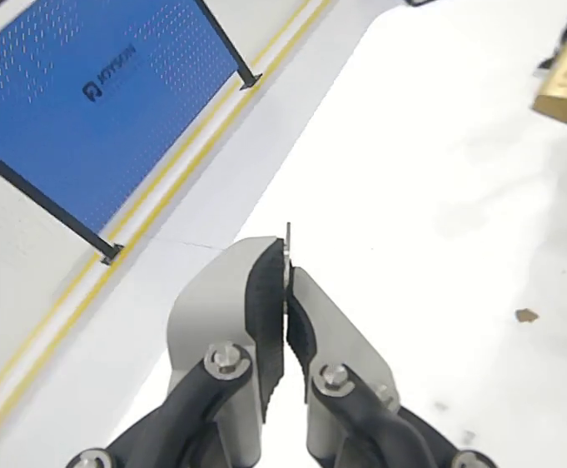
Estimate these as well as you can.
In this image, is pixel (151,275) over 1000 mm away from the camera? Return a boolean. true
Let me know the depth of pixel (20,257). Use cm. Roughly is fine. Maybe 186 cm.
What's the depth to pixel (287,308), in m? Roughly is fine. 0.11 m or so.
